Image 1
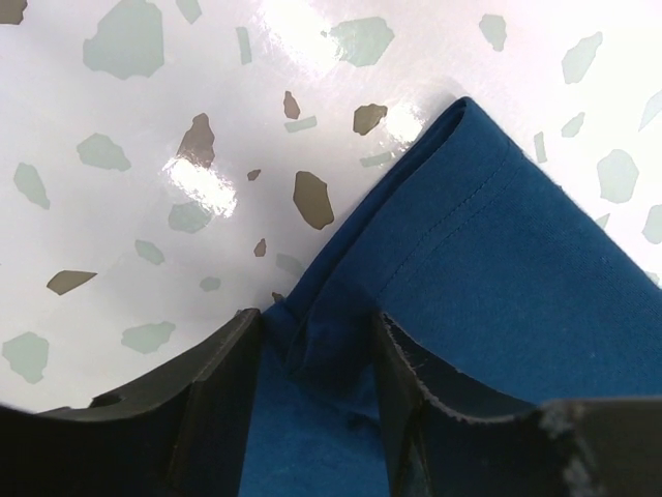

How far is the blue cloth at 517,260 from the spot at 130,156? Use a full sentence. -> The blue cloth at 517,260 and the spot at 130,156 sit about 5.5 inches from each other.
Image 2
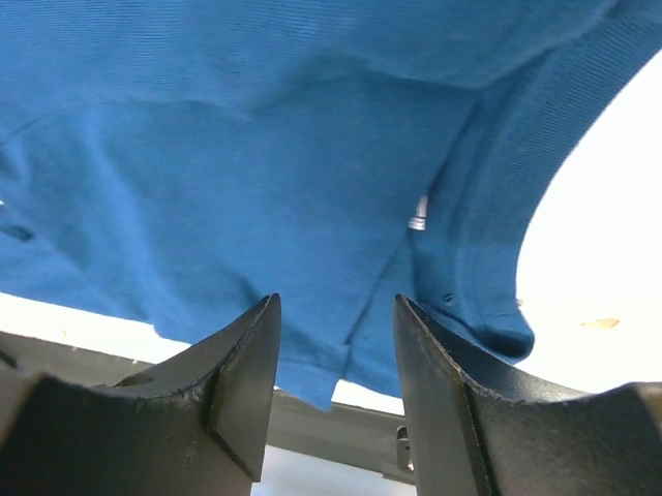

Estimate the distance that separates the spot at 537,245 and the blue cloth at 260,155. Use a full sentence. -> A string stretched from the spot at 537,245 to the blue cloth at 260,155 would measure 4.4 inches.
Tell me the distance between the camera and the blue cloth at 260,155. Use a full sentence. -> The blue cloth at 260,155 is at a depth of 6.0 inches.
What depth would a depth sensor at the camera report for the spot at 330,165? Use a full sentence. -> The estimated depth of the spot at 330,165 from the camera is 5.8 inches.
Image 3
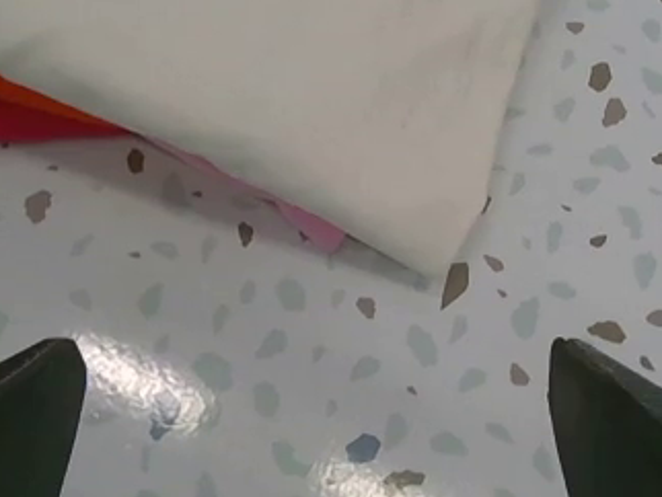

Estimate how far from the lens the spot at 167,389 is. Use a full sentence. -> The distance from the camera to the spot at 167,389 is 14.1 inches.
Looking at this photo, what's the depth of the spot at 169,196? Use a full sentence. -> Along the camera's viewing axis, the spot at 169,196 is 15.4 inches out.
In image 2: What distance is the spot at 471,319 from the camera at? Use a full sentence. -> The z-distance from the camera to the spot at 471,319 is 7.4 inches.
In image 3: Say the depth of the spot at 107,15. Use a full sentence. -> The distance from the camera to the spot at 107,15 is 12.7 inches.
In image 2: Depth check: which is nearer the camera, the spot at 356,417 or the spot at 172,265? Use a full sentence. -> Of the spot at 356,417 and the spot at 172,265, the camera is closer to the spot at 172,265.
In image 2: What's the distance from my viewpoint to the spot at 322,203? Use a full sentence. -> The depth of the spot at 322,203 is 6.3 inches.
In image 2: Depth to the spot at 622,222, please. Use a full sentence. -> The depth of the spot at 622,222 is 5.5 inches.
